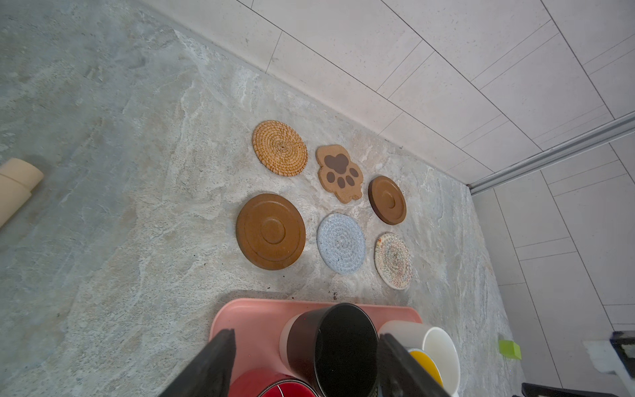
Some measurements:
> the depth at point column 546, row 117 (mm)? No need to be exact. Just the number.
610
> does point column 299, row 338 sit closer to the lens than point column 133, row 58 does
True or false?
true
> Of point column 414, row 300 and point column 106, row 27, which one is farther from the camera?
point column 414, row 300
